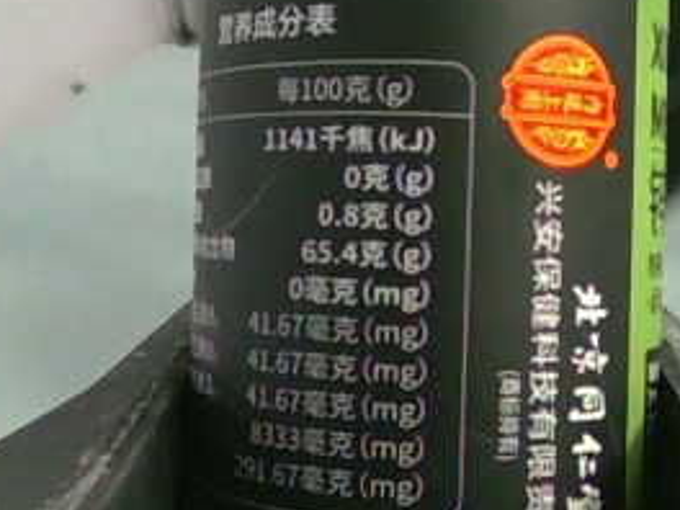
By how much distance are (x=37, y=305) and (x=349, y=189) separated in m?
0.600

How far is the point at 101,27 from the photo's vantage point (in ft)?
3.051

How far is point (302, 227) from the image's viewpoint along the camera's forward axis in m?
0.099

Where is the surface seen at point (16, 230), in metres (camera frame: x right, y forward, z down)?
(-0.207, 0.739, -0.017)

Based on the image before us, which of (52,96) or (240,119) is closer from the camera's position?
(240,119)

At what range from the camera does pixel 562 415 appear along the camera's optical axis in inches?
3.90

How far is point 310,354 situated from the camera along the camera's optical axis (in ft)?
0.325

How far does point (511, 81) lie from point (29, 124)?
82.0 cm

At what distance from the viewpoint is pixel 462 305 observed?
0.097 m

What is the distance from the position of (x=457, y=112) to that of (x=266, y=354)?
0.091ft

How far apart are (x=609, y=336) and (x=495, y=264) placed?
0.014 m

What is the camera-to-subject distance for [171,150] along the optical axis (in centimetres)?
80.3

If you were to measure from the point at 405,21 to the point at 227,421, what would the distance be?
1.58 inches

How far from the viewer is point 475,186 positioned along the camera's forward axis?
0.315 ft

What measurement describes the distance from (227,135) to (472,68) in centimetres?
2.5

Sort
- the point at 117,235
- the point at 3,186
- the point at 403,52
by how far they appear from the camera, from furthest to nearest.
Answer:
the point at 3,186
the point at 117,235
the point at 403,52

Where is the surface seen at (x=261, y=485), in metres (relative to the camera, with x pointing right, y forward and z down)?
(-0.007, 0.102, 0.021)

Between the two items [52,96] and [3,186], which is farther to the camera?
[52,96]

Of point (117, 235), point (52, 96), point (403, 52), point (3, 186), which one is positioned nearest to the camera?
point (403, 52)

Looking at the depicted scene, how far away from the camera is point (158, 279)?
2.226 ft

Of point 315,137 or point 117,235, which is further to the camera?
point 117,235

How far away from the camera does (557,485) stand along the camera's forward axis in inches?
3.91

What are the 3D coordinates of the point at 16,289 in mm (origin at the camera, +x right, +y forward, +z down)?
(-191, 685, 20)
